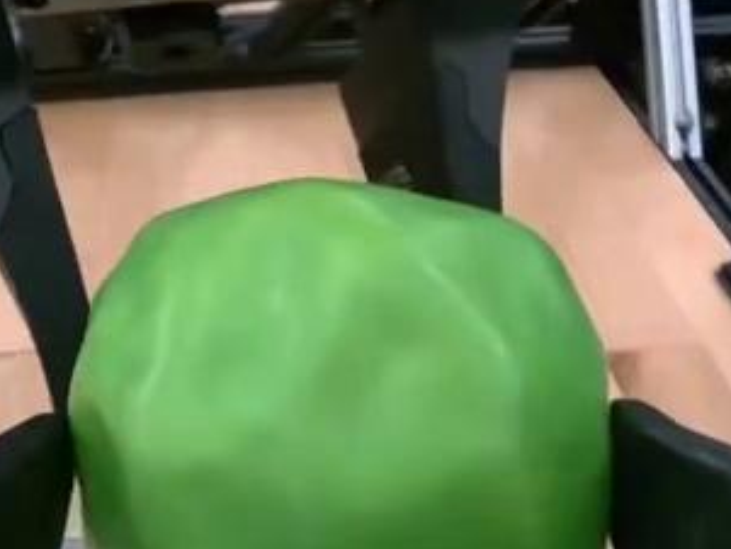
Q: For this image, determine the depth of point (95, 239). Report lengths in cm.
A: Depth: 40.9 cm.
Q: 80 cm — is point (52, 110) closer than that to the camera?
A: Yes.
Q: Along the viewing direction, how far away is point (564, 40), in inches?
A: It's 21.4 in away.
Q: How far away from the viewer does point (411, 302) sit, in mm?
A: I'd estimate 90 mm.
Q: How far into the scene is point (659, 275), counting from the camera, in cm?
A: Close to 40.8 cm.
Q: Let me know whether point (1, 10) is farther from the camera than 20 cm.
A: No.
